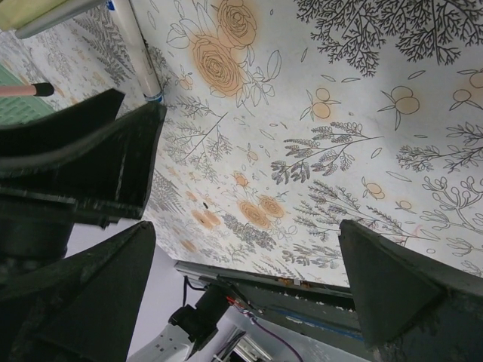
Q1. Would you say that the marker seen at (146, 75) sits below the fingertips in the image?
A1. No.

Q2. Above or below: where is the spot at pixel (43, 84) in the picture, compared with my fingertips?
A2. The spot at pixel (43, 84) appears above the fingertips in the picture.

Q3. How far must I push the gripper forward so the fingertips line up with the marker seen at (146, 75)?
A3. Close to 15.2 cm.

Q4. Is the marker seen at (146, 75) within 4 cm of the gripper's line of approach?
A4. No

